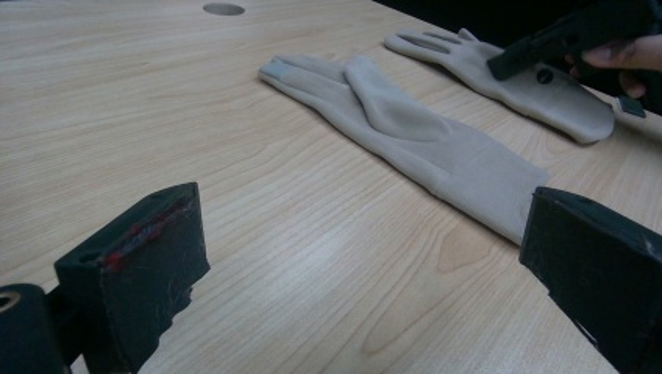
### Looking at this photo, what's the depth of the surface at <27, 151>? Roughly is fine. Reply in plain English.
It's 7 in away.

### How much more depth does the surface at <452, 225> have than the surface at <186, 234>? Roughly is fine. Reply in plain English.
5 in, approximately.

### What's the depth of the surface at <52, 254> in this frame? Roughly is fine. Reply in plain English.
Roughly 6 in from the viewpoint.

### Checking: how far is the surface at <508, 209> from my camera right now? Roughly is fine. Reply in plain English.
About 8 in.

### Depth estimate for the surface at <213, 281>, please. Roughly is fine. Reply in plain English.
Around 6 in.

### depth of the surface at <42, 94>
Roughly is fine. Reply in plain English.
Roughly 9 in from the viewpoint.

